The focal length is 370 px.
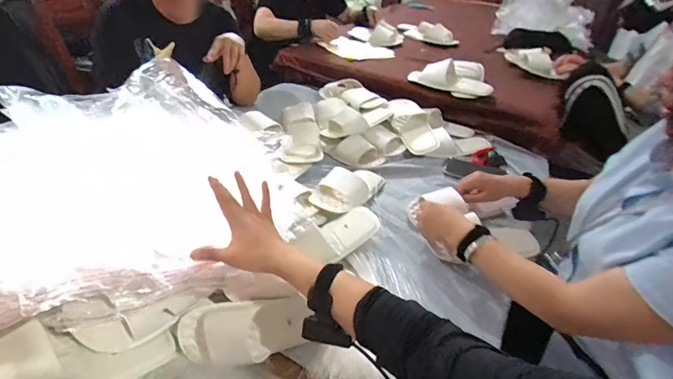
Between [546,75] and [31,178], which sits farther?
[546,75]

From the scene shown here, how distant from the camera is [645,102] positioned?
1.022m

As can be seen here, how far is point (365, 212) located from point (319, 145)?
0.271 m

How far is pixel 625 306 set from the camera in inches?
19.09

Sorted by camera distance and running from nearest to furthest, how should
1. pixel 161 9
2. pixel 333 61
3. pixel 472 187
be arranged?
pixel 472 187
pixel 161 9
pixel 333 61

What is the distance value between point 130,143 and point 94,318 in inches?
12.31

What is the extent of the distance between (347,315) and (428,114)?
725 millimetres

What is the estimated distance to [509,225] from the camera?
806 millimetres

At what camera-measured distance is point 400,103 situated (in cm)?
109.0

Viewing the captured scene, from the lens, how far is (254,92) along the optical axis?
1190mm

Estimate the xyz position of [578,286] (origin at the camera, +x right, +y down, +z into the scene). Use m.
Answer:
(0.348, 0.139, 0.534)

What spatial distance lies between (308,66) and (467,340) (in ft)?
3.601

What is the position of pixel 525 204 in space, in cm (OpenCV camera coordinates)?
(40.8, 3.3, 80.3)

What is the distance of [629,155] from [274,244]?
0.580 metres

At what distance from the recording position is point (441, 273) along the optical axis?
69.9cm

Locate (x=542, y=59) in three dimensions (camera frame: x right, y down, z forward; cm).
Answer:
(62.0, -39.2, 112.0)

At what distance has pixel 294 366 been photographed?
566 millimetres

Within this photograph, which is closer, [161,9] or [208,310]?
[208,310]

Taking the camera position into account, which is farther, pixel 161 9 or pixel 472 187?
pixel 161 9

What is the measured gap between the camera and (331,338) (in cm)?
48.1

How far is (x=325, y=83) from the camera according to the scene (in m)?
1.244

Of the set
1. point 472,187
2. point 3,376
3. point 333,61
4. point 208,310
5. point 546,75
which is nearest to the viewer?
point 3,376
